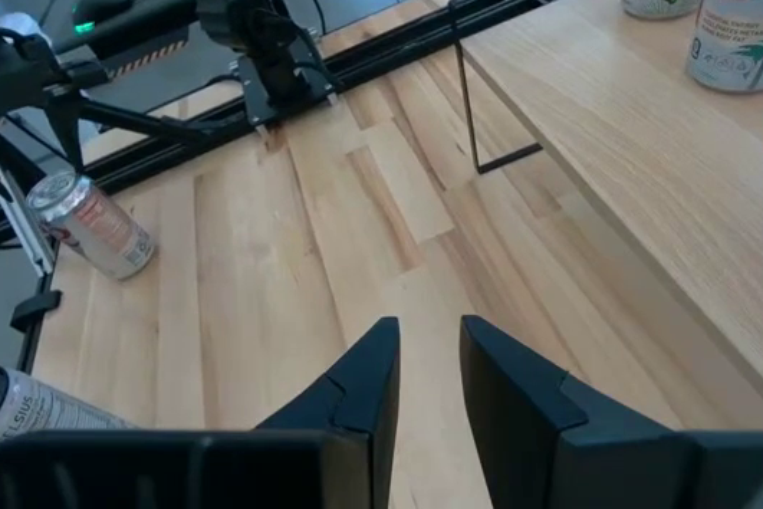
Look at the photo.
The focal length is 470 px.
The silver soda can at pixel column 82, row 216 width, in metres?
approximately 0.064 m
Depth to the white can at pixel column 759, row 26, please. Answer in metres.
approximately 0.237 m
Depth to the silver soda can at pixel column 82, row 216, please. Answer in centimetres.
approximately 47.2 cm
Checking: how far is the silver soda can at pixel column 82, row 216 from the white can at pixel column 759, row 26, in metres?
approximately 0.559 m
